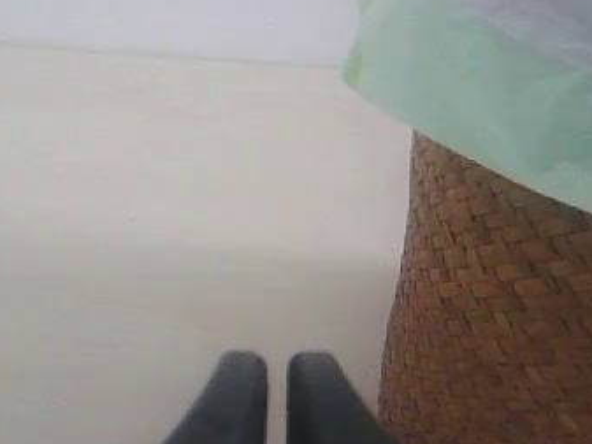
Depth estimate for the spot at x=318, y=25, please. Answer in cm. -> 64.9 cm
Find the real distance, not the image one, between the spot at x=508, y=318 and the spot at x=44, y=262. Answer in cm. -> 25.7 cm
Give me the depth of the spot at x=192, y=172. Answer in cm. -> 52.6 cm
